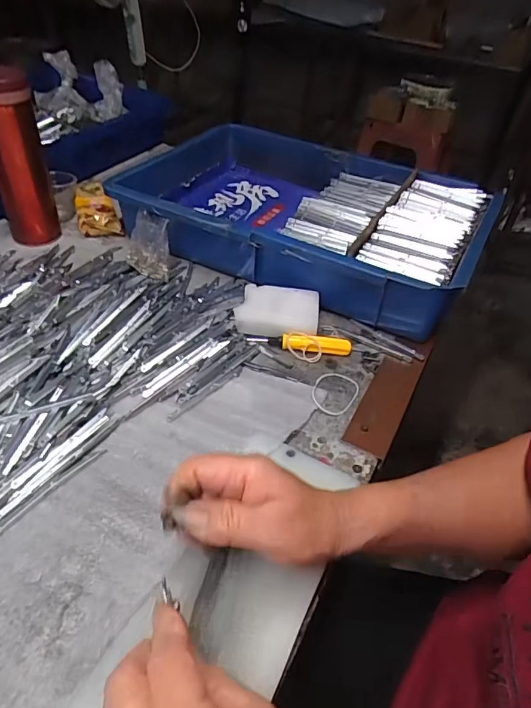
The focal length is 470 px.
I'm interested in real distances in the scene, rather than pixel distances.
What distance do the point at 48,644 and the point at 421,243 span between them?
469 millimetres

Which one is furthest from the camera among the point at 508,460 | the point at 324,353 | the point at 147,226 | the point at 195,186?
the point at 195,186

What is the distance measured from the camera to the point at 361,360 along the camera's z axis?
1.528 feet

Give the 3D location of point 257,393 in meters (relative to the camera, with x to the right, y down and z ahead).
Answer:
(-0.007, 0.036, 0.426)

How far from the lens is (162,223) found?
53.5 centimetres

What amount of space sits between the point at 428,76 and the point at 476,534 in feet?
4.618

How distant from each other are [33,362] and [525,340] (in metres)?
1.377

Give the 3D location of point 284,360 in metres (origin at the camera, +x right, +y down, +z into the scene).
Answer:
(0.019, 0.006, 0.462)

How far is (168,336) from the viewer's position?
44.7cm

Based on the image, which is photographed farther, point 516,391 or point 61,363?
point 516,391

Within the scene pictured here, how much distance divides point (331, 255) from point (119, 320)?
8.42 inches

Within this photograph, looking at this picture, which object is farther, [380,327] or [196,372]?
[380,327]

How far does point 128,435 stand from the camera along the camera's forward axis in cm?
38.5

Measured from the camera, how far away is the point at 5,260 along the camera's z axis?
0.521 meters

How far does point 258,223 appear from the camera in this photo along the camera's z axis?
65.0cm

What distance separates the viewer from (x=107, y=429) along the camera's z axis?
0.382m

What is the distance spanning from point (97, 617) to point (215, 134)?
2.101 feet

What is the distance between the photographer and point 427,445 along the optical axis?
3.735 ft

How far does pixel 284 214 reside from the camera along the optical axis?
0.664 meters

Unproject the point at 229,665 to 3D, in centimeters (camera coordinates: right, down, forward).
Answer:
(-2.1, 17.9, 27.1)

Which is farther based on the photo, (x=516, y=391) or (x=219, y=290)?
(x=516, y=391)

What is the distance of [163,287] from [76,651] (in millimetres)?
358

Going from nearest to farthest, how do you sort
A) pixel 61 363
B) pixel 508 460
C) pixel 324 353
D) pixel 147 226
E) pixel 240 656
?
1. pixel 240 656
2. pixel 508 460
3. pixel 61 363
4. pixel 324 353
5. pixel 147 226
